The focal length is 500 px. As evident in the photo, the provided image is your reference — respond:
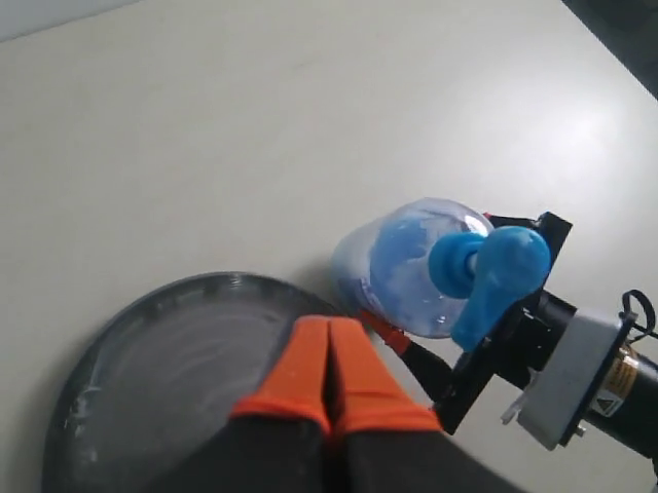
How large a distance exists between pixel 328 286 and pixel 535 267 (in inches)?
10.28

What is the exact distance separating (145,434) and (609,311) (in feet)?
1.573

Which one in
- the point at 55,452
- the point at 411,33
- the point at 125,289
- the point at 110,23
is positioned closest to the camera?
the point at 55,452

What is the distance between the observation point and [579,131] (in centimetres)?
67.0

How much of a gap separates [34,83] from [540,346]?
18.29 inches

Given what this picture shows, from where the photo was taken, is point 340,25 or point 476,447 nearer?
point 476,447

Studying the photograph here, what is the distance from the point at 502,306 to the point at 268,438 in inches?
7.57

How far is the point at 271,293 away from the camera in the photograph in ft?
1.429

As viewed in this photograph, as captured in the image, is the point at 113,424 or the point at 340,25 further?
the point at 340,25

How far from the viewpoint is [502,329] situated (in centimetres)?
31.8

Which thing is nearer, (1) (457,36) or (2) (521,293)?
(2) (521,293)

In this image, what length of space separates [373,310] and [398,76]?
13.71 inches

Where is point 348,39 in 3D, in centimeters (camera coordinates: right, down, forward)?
(2.5, -22.1, 60.8)

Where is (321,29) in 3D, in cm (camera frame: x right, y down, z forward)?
(-0.7, -23.0, 60.0)

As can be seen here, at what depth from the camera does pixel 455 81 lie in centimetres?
63.7

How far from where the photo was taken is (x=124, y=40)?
0.508 metres

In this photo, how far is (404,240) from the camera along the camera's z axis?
0.309 metres

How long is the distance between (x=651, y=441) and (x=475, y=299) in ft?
0.558

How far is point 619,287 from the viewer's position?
57.7 cm

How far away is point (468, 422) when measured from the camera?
451mm

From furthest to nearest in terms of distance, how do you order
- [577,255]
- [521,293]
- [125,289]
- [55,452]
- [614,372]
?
[577,255], [125,289], [55,452], [614,372], [521,293]

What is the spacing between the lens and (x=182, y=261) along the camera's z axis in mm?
432

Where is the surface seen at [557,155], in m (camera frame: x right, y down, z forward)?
(0.288, -0.085, 0.637)
